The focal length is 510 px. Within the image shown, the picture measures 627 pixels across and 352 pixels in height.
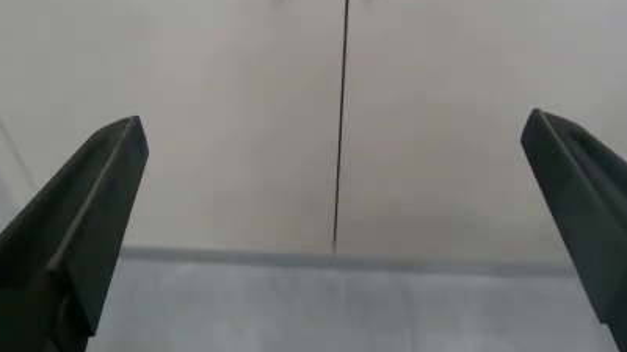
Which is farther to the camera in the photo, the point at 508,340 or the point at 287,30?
the point at 508,340

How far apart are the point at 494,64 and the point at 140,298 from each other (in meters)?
0.677

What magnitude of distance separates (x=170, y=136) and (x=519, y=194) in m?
0.454

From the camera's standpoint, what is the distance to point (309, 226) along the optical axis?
735 mm

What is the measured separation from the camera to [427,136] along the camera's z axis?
1.957 feet

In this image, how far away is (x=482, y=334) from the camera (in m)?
0.835

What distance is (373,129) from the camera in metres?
0.587

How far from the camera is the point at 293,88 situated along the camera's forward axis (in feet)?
1.784

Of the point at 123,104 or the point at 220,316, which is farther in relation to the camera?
the point at 220,316

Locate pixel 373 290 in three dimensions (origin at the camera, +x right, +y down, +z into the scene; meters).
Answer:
(0.104, 0.195, 0.883)

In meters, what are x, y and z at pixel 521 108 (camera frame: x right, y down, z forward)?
(0.230, -0.075, 0.561)

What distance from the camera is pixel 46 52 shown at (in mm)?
508

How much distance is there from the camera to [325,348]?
2.692 ft

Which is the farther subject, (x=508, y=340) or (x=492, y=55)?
(x=508, y=340)

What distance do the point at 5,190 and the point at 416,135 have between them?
54.0cm

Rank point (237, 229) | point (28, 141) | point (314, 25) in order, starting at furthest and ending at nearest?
point (237, 229) → point (28, 141) → point (314, 25)

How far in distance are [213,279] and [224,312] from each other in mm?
64

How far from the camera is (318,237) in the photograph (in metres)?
0.756

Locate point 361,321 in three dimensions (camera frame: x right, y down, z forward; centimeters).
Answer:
(7.9, 23.9, 84.8)

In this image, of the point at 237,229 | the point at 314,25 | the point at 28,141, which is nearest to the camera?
the point at 314,25

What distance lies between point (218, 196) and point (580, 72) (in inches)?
17.91

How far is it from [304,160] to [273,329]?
34.5 cm

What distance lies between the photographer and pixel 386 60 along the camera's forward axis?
0.514m
